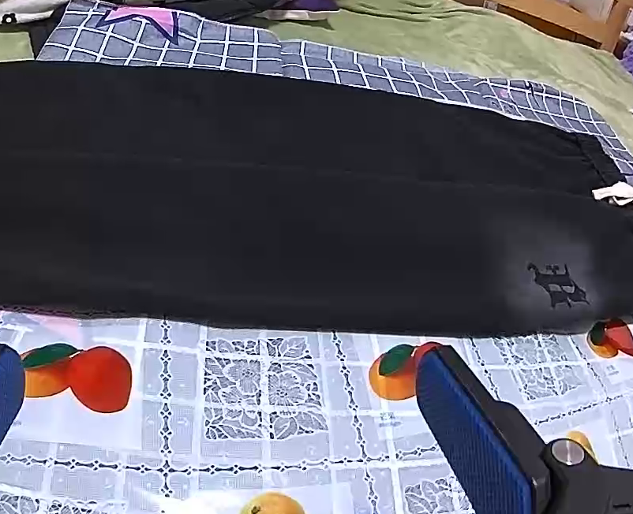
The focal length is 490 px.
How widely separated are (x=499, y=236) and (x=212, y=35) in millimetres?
486

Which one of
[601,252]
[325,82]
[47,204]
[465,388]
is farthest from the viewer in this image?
[325,82]

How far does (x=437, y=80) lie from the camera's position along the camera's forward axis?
2.392ft

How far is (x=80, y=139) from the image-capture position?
42.0 centimetres

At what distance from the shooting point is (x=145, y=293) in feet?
1.081

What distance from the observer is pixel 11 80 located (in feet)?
1.476

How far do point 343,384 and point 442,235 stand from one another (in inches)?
6.92

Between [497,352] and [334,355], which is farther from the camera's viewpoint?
[497,352]

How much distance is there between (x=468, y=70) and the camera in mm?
805

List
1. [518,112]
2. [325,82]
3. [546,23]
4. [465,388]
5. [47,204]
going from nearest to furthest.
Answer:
[465,388], [47,204], [325,82], [518,112], [546,23]

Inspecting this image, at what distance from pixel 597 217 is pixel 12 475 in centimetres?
62.0

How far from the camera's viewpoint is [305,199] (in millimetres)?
417

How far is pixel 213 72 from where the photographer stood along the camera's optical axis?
543mm

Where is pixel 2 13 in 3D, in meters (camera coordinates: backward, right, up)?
(-0.565, -0.471, 0.376)

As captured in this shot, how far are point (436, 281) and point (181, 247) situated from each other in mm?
212

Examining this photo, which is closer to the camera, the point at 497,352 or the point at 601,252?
the point at 497,352

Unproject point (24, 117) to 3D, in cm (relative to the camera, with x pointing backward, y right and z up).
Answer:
(-42.0, -29.7, 14.3)

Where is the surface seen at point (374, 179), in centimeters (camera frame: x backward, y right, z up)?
(-45.4, 5.6, 7.2)

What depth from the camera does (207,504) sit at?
25.1cm

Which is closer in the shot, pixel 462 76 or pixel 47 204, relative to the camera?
pixel 47 204

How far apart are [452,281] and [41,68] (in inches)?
19.88

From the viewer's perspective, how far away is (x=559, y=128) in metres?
0.661

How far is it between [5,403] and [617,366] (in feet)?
1.618
